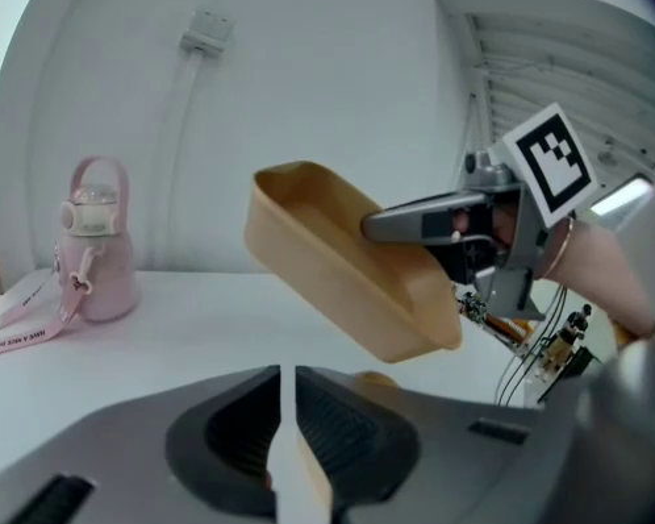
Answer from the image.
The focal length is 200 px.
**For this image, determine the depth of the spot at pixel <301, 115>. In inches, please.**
Depth: 17.9in.

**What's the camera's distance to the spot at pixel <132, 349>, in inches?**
Close to 6.0in.

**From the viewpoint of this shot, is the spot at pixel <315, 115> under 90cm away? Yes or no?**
yes

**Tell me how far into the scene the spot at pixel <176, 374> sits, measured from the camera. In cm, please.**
Depth: 15.9cm.

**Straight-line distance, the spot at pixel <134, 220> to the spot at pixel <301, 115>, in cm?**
47.4cm or so.

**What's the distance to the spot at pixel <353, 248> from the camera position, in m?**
That's 0.189m.

